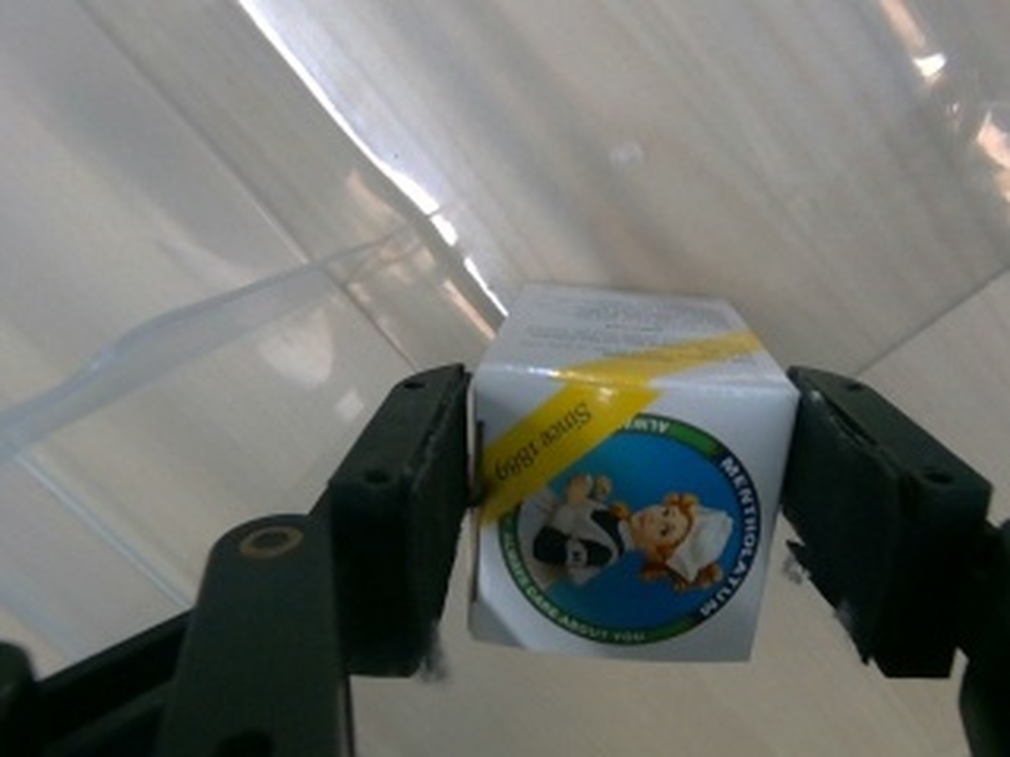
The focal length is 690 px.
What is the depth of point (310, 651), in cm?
5.3
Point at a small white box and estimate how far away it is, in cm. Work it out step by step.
Location: (635, 395)
Edge pixels: (480, 463), (779, 487)
Size in the image = sqrt((779 - 480)^2 + (487 - 463)^2) = 300 px
Physical size ≈ 3.7 cm
Distance = focal length * physical size / size in the image = 690 * 3.7 / 300 = 8.5 cm
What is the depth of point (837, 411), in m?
0.085
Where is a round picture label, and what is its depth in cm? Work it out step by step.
Location: (629, 540)
Edge pixels: (542, 614), (741, 465)
Size in the image = sqrt((741 - 542)^2 + (614 - 465)^2) = 249 px
Physical size ≈ 3.1 cm
Distance = focal length * physical size / size in the image = 690 * 3.1 / 249 = 8.6 cm
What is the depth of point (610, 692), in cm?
19.1
